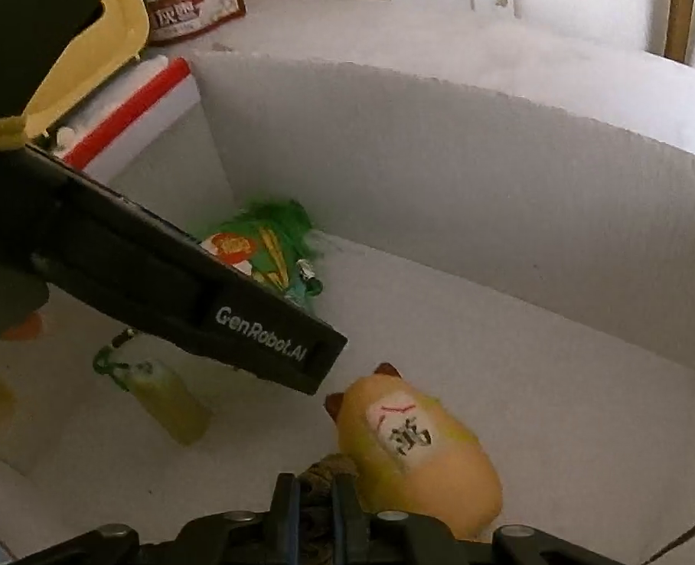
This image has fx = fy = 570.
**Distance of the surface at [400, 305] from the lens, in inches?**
10.9 inches

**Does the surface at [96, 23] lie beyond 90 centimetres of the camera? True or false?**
False

